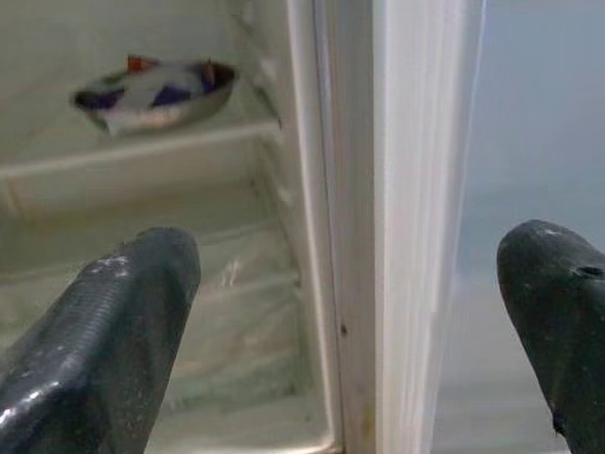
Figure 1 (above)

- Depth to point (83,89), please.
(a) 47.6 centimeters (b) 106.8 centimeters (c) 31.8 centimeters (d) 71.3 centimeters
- a
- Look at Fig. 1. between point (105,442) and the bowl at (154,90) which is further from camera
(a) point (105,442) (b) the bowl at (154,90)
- b
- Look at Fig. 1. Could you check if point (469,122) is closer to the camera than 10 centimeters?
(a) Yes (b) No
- b
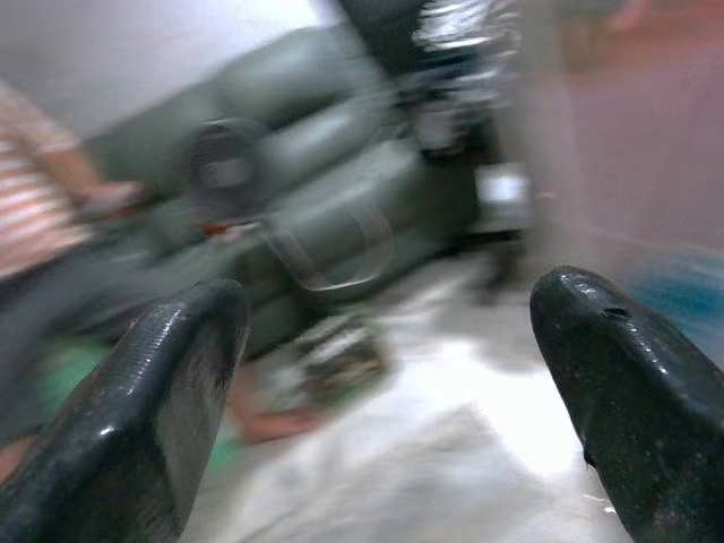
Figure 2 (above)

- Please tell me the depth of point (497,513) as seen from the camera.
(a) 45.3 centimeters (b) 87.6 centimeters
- b
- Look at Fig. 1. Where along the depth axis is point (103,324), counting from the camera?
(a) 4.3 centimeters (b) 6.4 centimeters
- b
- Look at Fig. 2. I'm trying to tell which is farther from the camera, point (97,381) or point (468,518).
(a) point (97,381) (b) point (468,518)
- b
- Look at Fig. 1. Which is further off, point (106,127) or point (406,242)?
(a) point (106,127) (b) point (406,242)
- a
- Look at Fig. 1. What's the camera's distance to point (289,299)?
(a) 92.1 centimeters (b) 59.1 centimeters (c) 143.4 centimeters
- b
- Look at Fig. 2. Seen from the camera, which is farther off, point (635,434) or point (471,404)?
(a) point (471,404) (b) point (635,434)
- a
